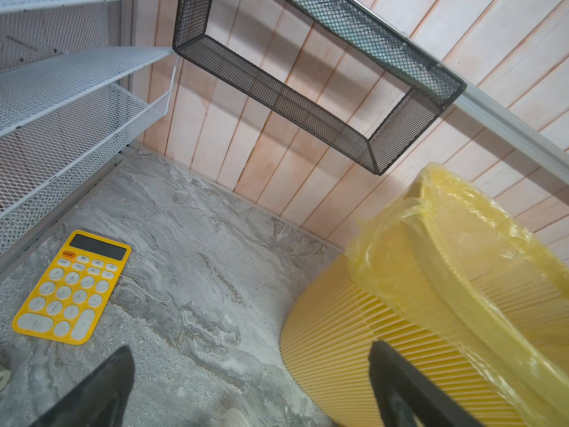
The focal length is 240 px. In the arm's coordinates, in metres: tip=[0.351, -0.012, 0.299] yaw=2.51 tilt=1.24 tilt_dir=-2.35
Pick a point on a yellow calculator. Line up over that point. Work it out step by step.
Yellow calculator: pixel (60, 312)
Where the gripper would land: (156, 425)
Offset right in the picture ≈ -0.145 m
Offset up in the picture ≈ 0.102 m
Picture right, in the arm's axes = (cos(yaw), sin(yaw)) = (cos(2.51), sin(2.51)) = (-0.807, 0.590)
Picture up, in the arm's axes = (-sin(yaw), cos(yaw)) = (-0.590, -0.807)
Move = offset right * picture right + offset up * picture up = -0.145 * (-0.807, 0.590) + 0.102 * (-0.590, -0.807) = (0.057, -0.168) m
Target = tip + move = (0.351, -0.012) + (0.057, -0.168) = (0.408, -0.180) m
Length of the move = sqrt(0.057^2 + (-0.168)^2) = 0.177 m
Lined up before moving (within 0.02 m)? 0.177 >= 0.02, so no
